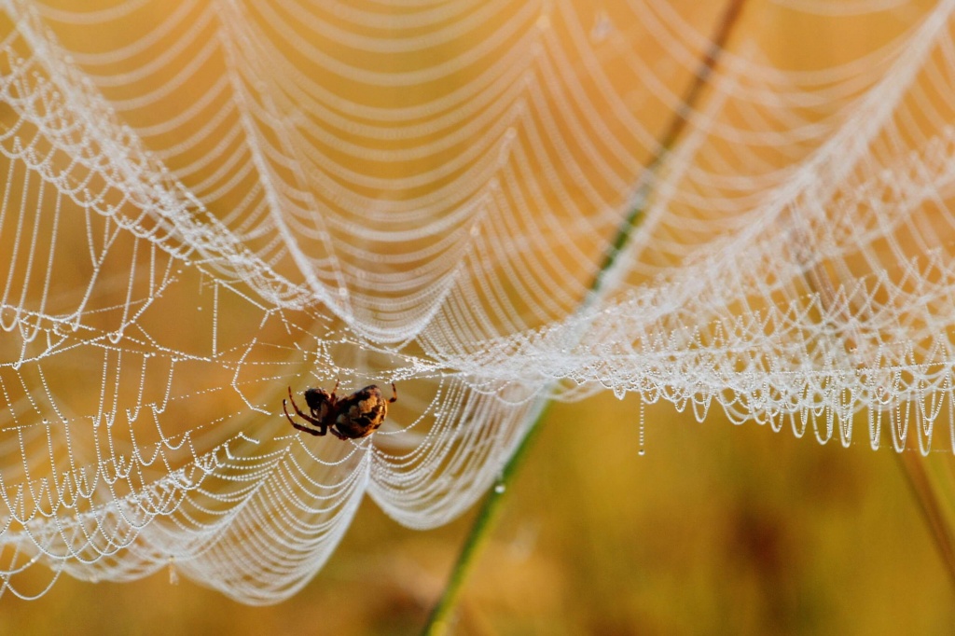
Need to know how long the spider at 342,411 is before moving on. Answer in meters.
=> I'd guess 0.016 meters.
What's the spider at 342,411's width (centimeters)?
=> About 0.8 centimeters across.
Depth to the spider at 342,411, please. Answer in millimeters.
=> 165 millimeters.
